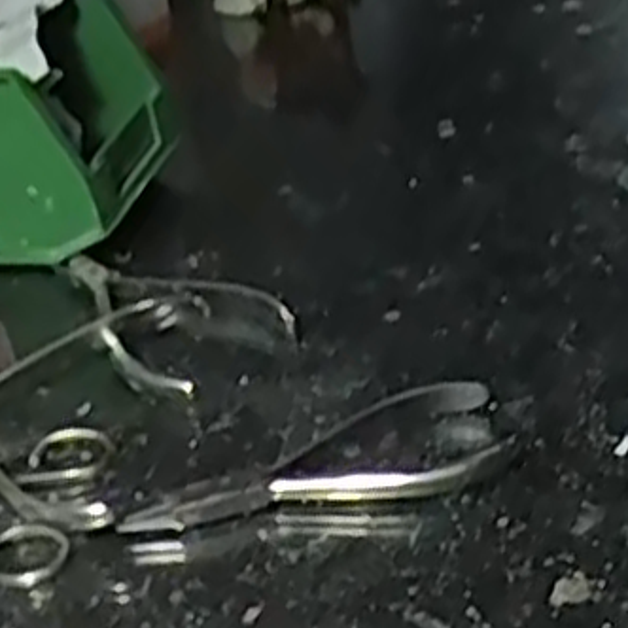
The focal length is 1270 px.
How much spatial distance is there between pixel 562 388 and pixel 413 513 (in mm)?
81

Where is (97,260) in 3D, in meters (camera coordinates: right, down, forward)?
(-0.091, -0.022, 0.543)

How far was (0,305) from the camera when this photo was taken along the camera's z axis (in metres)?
0.58

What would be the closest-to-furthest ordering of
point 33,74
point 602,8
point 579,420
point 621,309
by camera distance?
point 579,420 → point 621,309 → point 33,74 → point 602,8

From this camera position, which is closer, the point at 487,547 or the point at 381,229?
the point at 487,547

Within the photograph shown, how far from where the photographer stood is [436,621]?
0.34m

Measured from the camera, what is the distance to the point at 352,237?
1.752 ft

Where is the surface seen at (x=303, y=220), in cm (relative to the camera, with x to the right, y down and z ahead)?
(-0.4, -4.1, 56.7)

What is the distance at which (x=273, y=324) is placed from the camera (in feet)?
1.61

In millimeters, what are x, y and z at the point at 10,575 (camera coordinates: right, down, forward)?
(-93, 80, 385)

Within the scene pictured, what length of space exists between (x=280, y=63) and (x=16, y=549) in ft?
1.62

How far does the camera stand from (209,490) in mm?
393

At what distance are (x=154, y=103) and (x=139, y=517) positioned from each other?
10.25 inches

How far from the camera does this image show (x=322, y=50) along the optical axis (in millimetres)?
825

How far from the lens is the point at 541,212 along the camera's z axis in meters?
0.54

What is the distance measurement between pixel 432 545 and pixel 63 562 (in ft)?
0.38

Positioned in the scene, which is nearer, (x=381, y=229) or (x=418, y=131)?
(x=381, y=229)

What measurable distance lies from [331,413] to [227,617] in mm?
98

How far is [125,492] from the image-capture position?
16.19 inches

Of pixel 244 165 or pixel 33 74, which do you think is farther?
pixel 244 165

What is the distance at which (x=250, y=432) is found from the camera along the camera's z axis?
436mm

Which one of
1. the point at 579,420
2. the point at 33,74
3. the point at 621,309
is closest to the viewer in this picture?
the point at 579,420

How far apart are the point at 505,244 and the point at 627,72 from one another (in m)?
0.18
